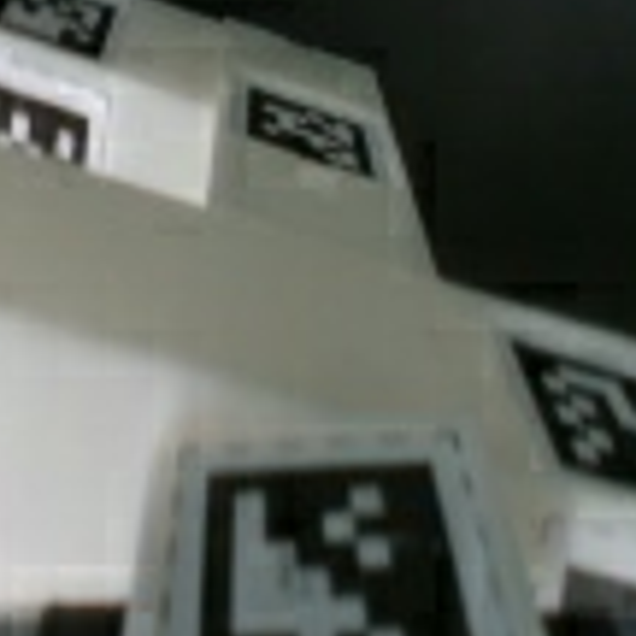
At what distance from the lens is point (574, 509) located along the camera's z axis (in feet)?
0.31

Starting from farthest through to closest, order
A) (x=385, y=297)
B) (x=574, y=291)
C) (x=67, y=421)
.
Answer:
(x=574, y=291) → (x=385, y=297) → (x=67, y=421)

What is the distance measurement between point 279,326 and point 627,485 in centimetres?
3.7

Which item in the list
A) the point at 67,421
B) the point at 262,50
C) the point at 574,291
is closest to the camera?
the point at 67,421

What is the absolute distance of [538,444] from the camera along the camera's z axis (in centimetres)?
10.0

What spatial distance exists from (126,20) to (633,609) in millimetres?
110

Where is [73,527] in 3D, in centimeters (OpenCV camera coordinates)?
(-2.4, 1.2, 9.2)

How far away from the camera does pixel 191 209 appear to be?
0.368ft

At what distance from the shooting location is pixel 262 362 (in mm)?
95

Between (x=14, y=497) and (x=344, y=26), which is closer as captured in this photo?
(x=14, y=497)

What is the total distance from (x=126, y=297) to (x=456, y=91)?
0.11 meters

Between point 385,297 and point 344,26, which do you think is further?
point 344,26

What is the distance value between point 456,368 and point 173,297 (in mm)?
32

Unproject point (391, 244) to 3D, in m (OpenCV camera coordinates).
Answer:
(0.010, -0.006, 0.131)

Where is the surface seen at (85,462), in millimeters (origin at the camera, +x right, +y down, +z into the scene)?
(-23, 8, 91)

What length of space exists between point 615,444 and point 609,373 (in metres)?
0.01

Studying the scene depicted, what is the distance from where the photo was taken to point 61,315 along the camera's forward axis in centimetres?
9.0

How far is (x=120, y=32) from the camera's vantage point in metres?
0.17

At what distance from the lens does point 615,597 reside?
9.7cm

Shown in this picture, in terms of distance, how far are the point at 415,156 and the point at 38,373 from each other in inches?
4.44

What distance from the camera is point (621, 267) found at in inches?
7.75

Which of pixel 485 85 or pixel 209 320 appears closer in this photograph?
pixel 209 320

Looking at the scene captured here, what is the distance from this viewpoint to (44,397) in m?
0.09
